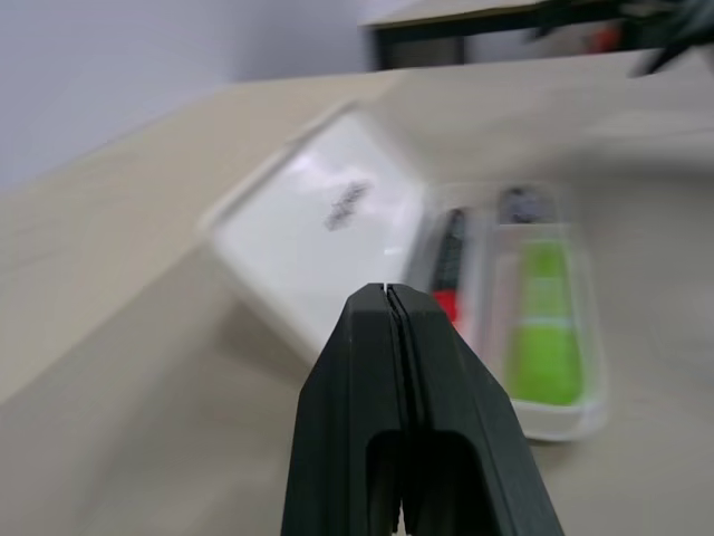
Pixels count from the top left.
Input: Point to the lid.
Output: [324, 223]
